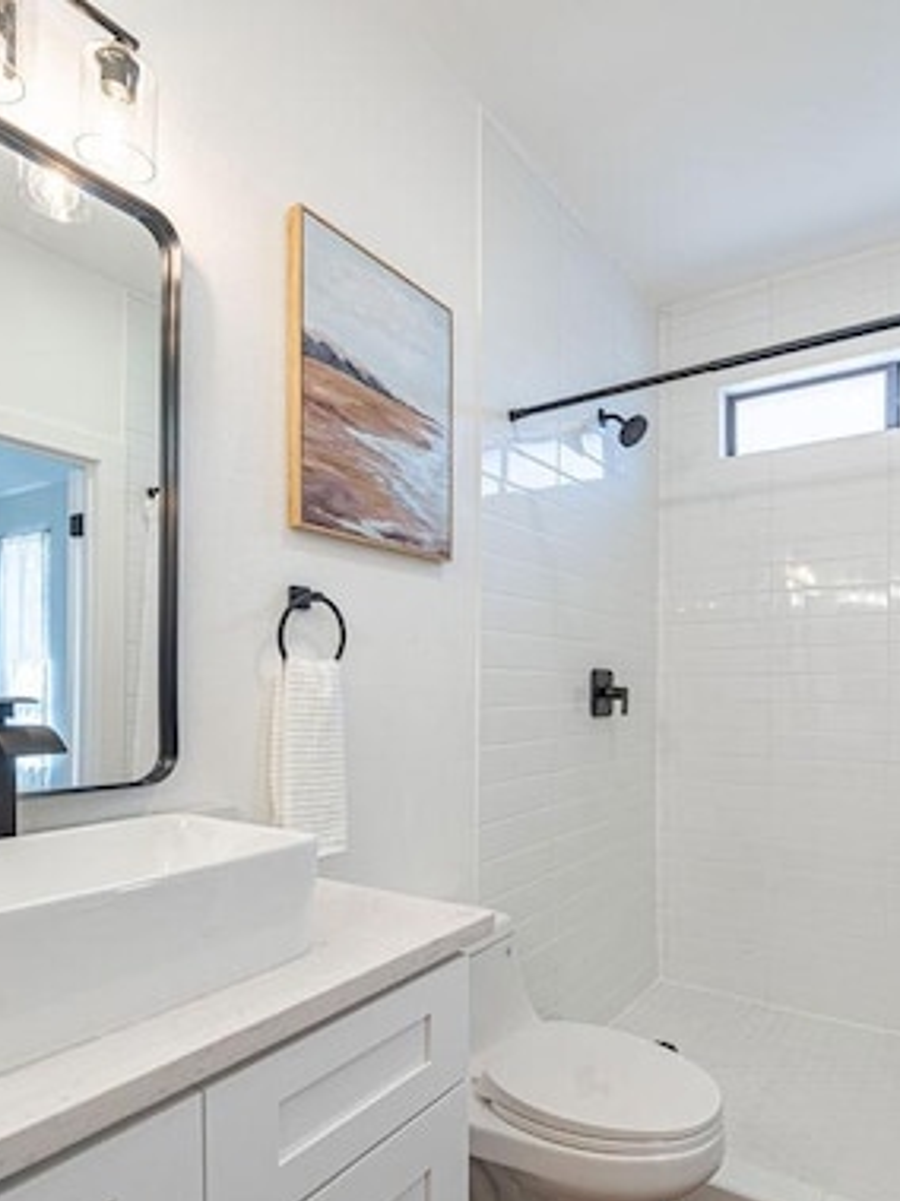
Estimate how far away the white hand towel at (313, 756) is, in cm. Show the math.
Endpoints: (317, 658), (322, 857)
Actual size ~ 34.9 cm
Apparent size = sqrt((322 - 317)**2 + (857 - 658)**2) = 199 px
Focal length ~ 750 px
Depth = focal length * actual size / apparent size = 750 * 34.9 / 199 = 131.5 cm
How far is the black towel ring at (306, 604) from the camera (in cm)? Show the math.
Endpoints: (288, 586), (288, 659)
Actual size ~ 13.2 cm
Apparent size = 659 - 586 = 73 px
Depth = focal length * actual size / apparent size = 750 * 13.2 / 73 = 135.6 cm
